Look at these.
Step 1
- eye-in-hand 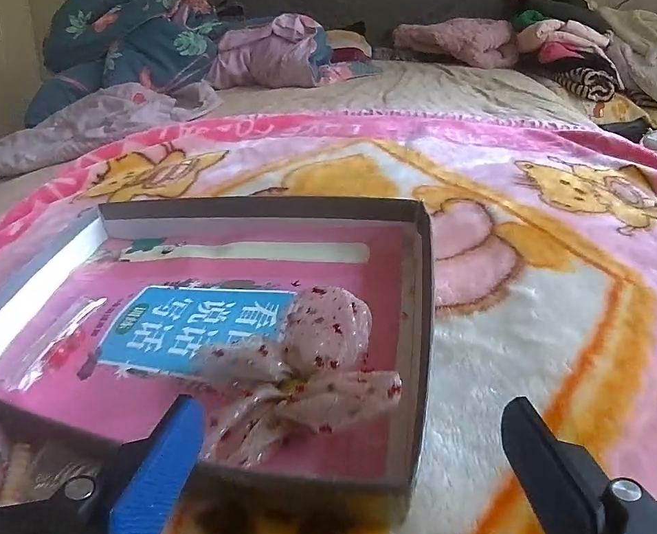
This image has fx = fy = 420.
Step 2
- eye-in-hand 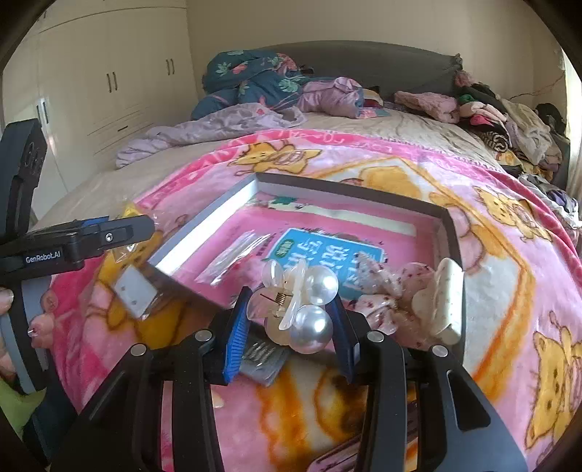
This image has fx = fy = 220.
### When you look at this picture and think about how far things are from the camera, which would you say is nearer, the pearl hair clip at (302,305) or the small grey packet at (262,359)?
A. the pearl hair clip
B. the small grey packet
A

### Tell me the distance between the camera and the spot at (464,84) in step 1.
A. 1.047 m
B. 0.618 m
A

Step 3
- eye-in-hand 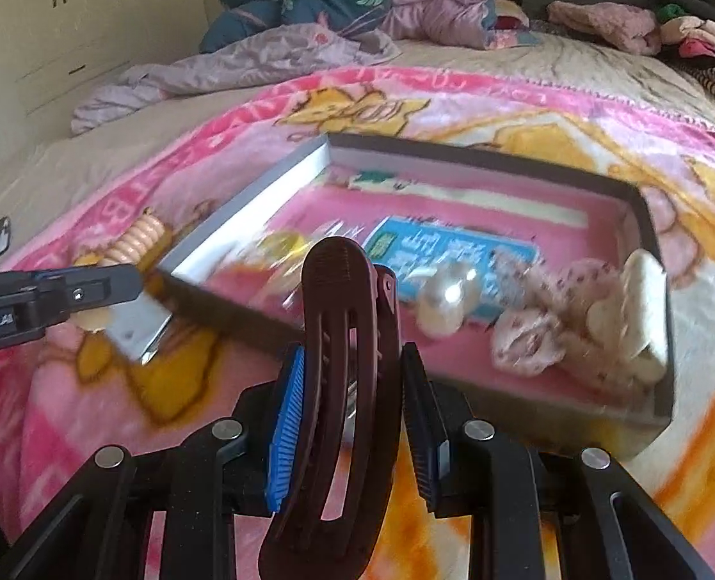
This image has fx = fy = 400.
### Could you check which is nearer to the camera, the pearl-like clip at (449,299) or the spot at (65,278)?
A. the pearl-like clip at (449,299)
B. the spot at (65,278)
B

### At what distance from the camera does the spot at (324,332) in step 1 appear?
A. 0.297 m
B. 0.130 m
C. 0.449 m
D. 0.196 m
D

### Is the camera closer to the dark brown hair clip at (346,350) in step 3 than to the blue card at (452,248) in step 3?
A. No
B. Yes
B

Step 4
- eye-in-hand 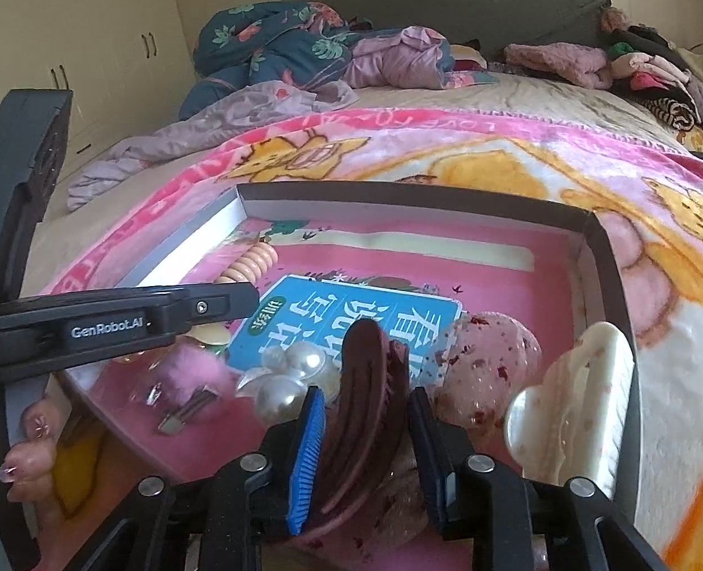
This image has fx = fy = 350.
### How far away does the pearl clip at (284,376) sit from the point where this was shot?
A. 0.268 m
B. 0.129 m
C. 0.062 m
B

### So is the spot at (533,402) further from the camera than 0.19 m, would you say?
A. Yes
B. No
B

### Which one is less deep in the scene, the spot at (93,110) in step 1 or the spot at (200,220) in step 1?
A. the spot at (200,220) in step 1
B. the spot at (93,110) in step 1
A

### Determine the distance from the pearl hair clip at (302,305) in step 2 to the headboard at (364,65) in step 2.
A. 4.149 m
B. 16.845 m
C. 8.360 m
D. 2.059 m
D

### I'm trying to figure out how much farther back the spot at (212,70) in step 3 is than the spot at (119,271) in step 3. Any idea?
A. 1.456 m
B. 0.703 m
B

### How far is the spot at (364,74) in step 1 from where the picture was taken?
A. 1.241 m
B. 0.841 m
A

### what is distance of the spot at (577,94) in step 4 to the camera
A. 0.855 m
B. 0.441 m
A

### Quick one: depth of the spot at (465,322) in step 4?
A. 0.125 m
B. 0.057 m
A

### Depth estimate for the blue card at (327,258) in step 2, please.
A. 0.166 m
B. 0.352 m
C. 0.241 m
C

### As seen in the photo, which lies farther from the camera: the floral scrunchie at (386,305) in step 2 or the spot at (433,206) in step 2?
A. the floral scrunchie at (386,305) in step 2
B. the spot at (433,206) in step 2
B

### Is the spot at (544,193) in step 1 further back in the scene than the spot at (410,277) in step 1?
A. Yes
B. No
A

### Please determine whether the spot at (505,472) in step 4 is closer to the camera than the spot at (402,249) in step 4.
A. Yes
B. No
A

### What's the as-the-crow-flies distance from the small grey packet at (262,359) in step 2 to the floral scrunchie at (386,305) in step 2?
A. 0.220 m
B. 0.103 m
B

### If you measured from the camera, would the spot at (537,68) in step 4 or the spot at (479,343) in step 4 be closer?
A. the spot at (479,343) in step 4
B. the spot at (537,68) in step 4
A

